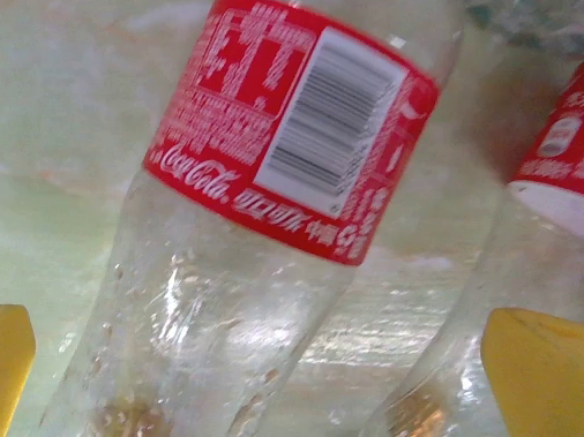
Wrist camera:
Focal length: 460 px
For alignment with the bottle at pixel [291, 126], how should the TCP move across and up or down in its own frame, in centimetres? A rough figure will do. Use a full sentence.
The sideways and vertical offset from the gripper's axis to the bottle at pixel [291, 126] is 1 cm right and 3 cm up.
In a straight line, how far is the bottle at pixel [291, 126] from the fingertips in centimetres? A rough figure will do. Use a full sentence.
The gap between the jaw tips and the bottle at pixel [291, 126] is about 4 cm.
